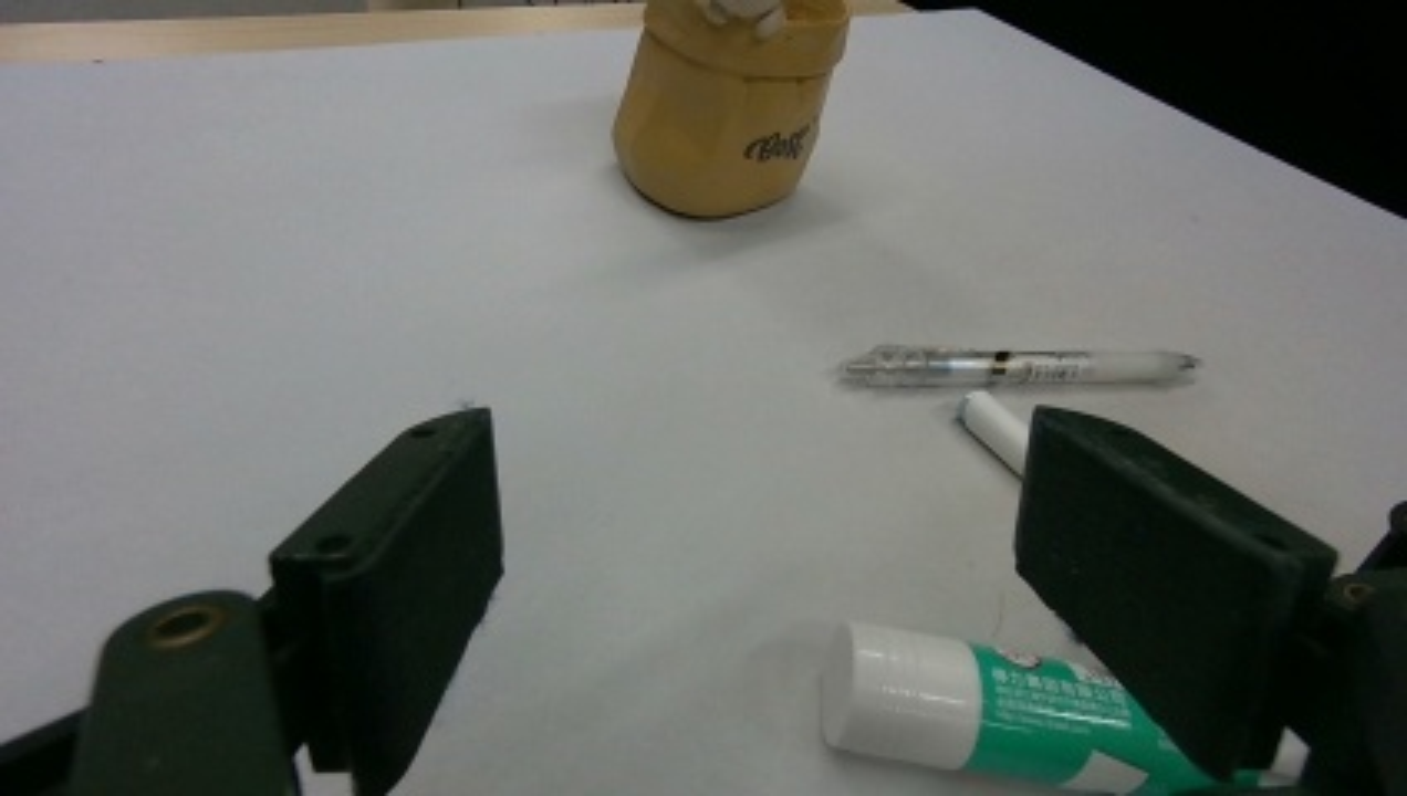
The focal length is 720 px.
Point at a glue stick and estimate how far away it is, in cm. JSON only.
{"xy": [940, 704], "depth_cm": 14.7}
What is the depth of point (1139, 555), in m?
0.077
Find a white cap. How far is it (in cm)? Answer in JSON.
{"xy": [900, 688], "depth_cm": 14.8}
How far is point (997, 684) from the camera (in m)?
0.147
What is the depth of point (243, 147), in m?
0.274
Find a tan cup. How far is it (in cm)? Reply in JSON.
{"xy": [715, 131], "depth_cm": 26.3}
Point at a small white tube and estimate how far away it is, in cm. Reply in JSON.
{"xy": [1000, 429], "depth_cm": 22.2}
